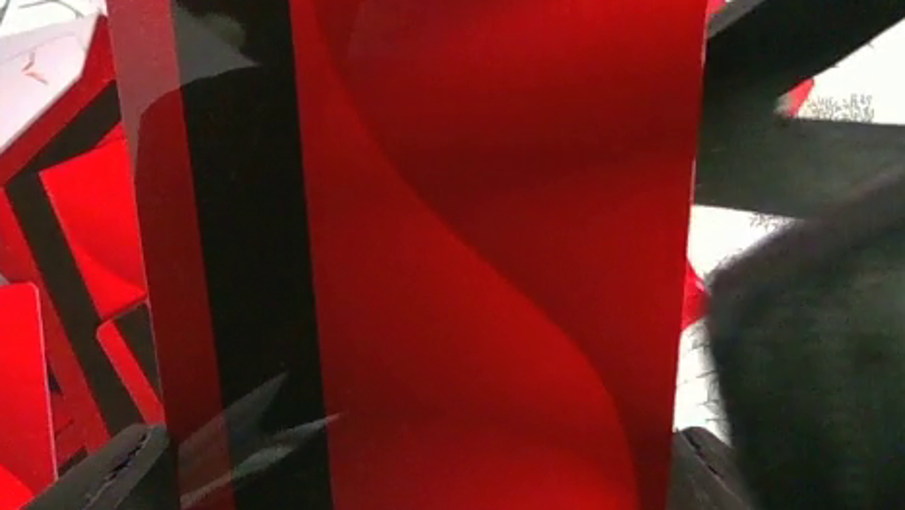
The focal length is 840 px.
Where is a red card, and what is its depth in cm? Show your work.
Location: (415, 177)
Edges: (134, 159), (692, 159)
Size in the image = 692 - 134 = 558 px
Real size ≈ 5.2 cm
Depth = focal length * real size / size in the image = 840 * 5.2 / 558 = 7.8 cm
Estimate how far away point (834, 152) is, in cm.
8.7
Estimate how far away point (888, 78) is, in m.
0.317
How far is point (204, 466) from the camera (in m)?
0.091
